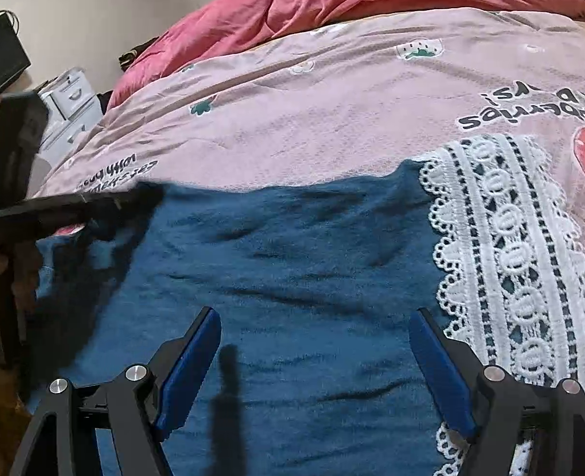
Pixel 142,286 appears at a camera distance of 17.0 centimetres.
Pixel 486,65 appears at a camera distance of 21.2 centimetres.
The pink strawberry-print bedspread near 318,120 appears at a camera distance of 25.4 centimetres.
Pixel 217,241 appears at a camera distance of 16.6 centimetres.
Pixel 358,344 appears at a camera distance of 10.9 centimetres.
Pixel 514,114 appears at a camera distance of 15.9 centimetres.
